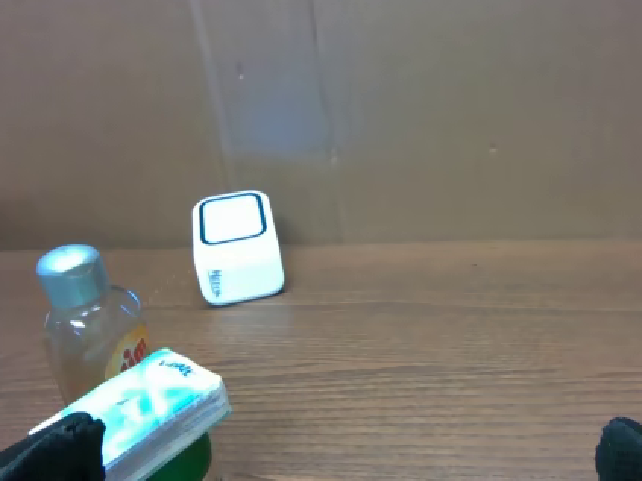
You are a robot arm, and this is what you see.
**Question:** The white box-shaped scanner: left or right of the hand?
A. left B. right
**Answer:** A

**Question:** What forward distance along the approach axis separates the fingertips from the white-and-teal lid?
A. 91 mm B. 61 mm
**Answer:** A

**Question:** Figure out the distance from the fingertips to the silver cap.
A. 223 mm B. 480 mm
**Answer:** A

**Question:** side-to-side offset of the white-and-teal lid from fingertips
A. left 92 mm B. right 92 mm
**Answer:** A

